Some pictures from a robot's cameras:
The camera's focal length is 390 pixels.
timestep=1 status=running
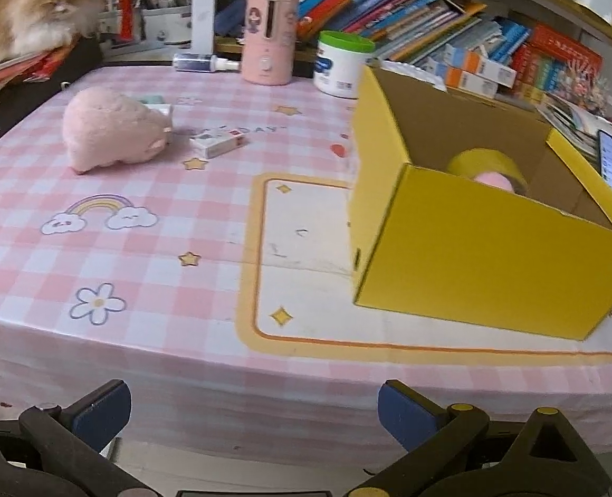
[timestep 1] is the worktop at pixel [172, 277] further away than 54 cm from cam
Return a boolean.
False
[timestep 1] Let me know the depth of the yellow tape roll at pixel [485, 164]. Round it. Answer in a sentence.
The yellow tape roll at pixel [485, 164] is at a depth of 34 cm.
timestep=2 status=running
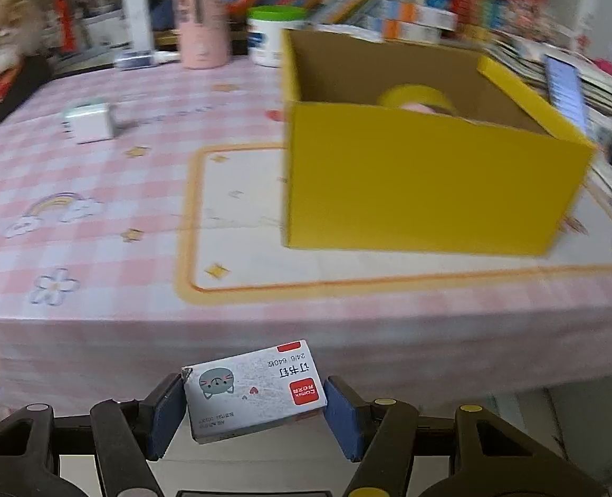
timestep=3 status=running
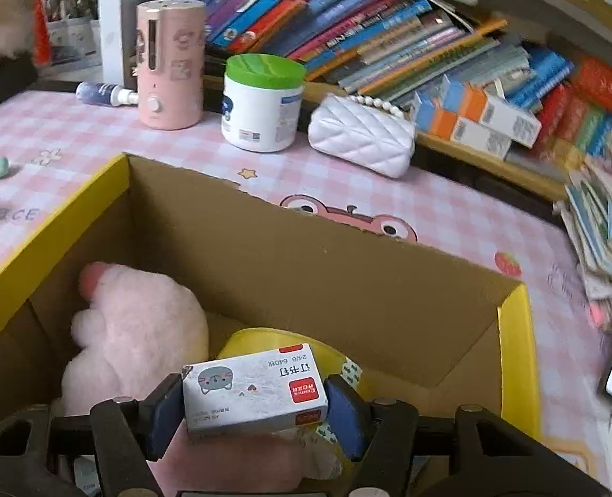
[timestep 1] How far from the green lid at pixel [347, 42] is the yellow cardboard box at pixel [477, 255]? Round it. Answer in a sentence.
From the yellow cardboard box at pixel [477, 255] to the green lid at pixel [347, 42] it is 45 cm.
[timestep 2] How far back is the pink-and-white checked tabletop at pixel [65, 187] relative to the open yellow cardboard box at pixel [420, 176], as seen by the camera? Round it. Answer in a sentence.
The distance from the camera to the pink-and-white checked tabletop at pixel [65, 187] exceeds that to the open yellow cardboard box at pixel [420, 176] by 9 cm.
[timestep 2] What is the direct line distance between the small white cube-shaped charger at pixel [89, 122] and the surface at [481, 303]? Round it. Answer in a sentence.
The distance of the small white cube-shaped charger at pixel [89, 122] from the surface at [481, 303] is about 44 cm.
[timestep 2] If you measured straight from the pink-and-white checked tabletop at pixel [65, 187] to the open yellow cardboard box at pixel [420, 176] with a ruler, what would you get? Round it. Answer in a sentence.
The pink-and-white checked tabletop at pixel [65, 187] and the open yellow cardboard box at pixel [420, 176] are 33 cm apart.
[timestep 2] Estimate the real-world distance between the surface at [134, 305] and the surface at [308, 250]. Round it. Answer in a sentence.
From the surface at [134, 305] to the surface at [308, 250] it is 13 cm.
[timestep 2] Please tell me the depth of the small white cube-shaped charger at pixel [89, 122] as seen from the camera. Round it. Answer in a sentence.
As far as I can tell, the small white cube-shaped charger at pixel [89, 122] is 39 cm from the camera.
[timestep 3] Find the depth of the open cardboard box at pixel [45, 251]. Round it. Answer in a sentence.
Seen from the camera, the open cardboard box at pixel [45, 251] lies at a depth of 15 cm.
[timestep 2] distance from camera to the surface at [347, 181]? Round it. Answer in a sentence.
The range from the camera to the surface at [347, 181] is 25 cm.
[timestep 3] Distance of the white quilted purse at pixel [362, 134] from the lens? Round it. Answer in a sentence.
The distance from the camera to the white quilted purse at pixel [362, 134] comes out to 43 cm.
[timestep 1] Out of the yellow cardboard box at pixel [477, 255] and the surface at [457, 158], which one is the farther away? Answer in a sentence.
Between the yellow cardboard box at pixel [477, 255] and the surface at [457, 158], the more distant from the lens is the surface at [457, 158].
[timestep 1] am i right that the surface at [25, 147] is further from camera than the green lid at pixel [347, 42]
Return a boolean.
False
